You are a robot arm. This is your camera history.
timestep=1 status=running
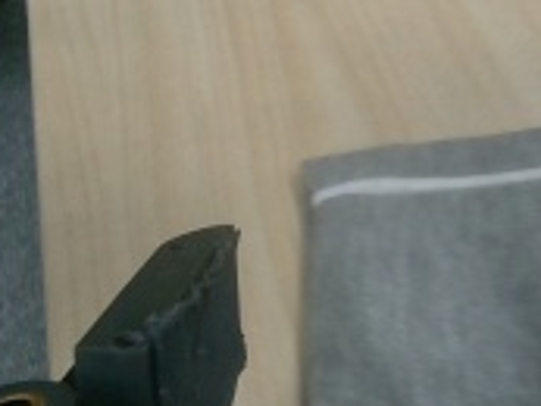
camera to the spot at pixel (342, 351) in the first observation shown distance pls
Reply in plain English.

Measured from the camera, the spot at pixel (342, 351) in the first observation shown is 126 mm away.

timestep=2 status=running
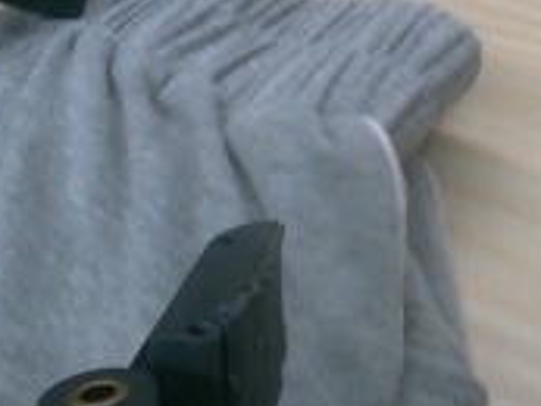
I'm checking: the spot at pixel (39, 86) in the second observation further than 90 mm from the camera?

yes

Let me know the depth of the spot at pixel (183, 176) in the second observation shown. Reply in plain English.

From where the picture was taken, the spot at pixel (183, 176) in the second observation shown is about 156 mm away.

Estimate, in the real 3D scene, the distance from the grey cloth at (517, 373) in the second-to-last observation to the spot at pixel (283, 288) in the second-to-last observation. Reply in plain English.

Straight-line distance, the grey cloth at (517, 373) in the second-to-last observation to the spot at pixel (283, 288) in the second-to-last observation: 48 mm.

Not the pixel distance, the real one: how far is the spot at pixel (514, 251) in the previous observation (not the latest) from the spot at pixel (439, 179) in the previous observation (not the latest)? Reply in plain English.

Straight-line distance, the spot at pixel (514, 251) in the previous observation (not the latest) to the spot at pixel (439, 179) in the previous observation (not the latest): 23 mm.

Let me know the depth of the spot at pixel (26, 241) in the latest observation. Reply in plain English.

The image puts the spot at pixel (26, 241) in the latest observation at a depth of 162 mm.

